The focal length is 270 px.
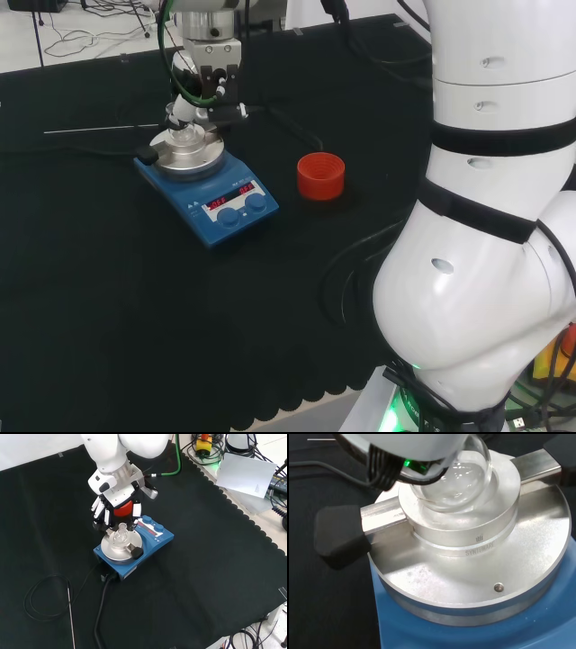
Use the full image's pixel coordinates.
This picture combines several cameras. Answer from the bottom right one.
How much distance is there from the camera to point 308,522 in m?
0.343

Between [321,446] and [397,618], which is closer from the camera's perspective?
[397,618]

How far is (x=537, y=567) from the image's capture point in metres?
0.168

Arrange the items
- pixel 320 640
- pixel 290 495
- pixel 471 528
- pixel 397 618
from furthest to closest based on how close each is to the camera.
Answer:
pixel 290 495
pixel 320 640
pixel 397 618
pixel 471 528

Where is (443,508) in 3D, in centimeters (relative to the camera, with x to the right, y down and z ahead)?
(0.6, -2.0, 16.0)

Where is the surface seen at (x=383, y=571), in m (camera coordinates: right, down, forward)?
(-0.033, 0.020, 0.180)

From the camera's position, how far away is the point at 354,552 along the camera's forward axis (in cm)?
17.3

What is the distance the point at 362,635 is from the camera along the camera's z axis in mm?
248

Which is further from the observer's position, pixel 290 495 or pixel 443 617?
pixel 290 495

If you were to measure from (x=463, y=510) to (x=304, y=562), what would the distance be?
220 millimetres

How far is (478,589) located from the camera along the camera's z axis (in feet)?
0.538

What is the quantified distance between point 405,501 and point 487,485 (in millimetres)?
52

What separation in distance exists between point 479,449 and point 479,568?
2.79 inches

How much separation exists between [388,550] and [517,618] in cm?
9.9

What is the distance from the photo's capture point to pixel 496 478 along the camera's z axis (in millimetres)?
172

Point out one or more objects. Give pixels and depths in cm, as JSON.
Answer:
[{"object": "round silver metal block", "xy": [478, 531], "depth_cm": 16.1}]

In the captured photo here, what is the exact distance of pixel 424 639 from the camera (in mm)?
187

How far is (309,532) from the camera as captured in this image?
33.3cm
